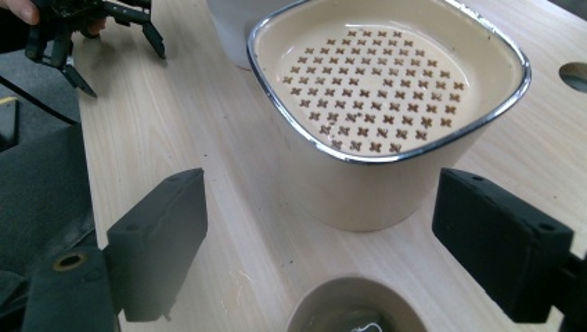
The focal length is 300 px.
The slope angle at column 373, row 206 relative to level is 86°.
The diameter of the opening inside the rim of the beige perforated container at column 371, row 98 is 14.1 cm.
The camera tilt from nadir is 32°.
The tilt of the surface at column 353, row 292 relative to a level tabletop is 77°.
